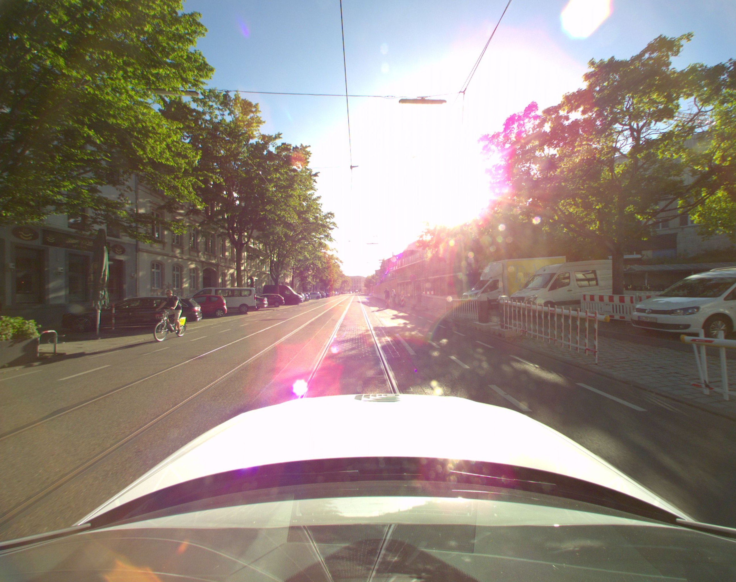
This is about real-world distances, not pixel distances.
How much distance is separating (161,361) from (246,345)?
2.10m

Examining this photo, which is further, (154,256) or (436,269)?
(436,269)

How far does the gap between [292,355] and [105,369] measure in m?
3.77

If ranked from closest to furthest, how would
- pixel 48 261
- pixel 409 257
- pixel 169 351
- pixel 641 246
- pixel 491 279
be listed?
pixel 169 351
pixel 48 261
pixel 491 279
pixel 641 246
pixel 409 257

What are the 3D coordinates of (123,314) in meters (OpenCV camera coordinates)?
(-10.91, 1.09, 12.03)

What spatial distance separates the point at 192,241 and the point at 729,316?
31.6 m

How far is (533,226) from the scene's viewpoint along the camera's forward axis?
23.1 m

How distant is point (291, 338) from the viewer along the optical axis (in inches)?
361

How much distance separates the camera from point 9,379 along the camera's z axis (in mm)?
5283

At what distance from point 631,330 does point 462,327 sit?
527cm

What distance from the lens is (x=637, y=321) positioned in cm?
810

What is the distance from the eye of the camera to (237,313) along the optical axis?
69.1 feet

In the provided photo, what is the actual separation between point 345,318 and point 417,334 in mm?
6807

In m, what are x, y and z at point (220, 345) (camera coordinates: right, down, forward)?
(-4.49, 1.63, 8.11)

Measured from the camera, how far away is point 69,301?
46.2ft

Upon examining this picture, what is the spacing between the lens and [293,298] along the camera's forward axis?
36789 millimetres

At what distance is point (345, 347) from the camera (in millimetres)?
7495

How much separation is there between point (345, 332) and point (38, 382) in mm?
7301

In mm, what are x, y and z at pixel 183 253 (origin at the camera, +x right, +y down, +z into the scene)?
(-15963, -3018, 23221)

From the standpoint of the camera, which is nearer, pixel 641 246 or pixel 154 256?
pixel 154 256

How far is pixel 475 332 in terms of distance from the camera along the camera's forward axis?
10476mm

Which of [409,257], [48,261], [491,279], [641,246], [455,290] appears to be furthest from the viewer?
[409,257]

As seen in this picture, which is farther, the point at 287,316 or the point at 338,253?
the point at 338,253
